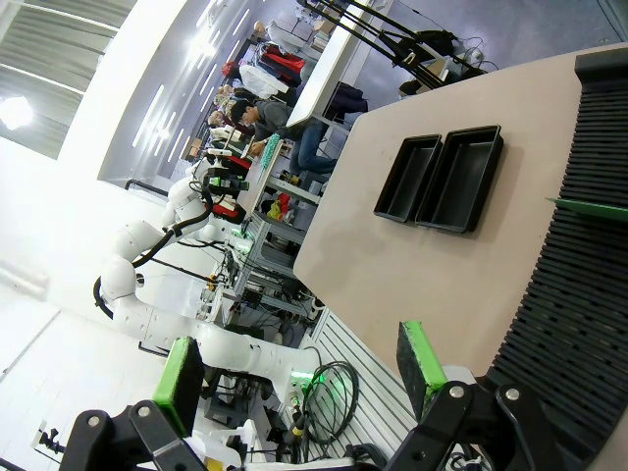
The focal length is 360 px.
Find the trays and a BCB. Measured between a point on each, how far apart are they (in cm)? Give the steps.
Trays: at (407, 177), depth: about 75.1 cm
BCB: at (589, 208), depth: about 29.9 cm
Offset across the image: about 14.0 cm
Depth offset = 75.1 - 29.9 = 45.2 cm
Straight-line distance = sqrt(offset across the image^2 + depth offset^2) = sqrt(14.0^2 + 45.2^2) = 47.3 cm
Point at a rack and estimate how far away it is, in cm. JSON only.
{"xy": [579, 314], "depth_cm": 29.7}
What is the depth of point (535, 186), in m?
0.431
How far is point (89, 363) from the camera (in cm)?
315.8
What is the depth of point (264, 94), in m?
4.390
